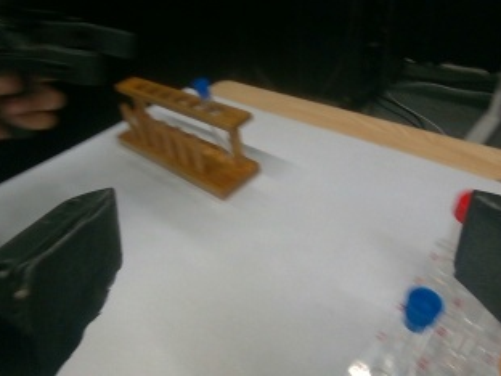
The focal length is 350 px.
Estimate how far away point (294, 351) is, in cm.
27.0
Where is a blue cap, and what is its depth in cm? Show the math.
Position in the image: (423, 302)
Edge pixels: (415, 331), (429, 289)
Size in pixels = sqrt((429 - 415)^2 + (331 - 289)^2) = 44 px
Physical size ≈ 2.2 cm
Depth = focal length * physical size / size in pixels = 350 * 2.2 / 44 = 17.5 cm
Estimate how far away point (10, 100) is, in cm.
31.8
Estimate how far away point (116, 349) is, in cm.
28.7
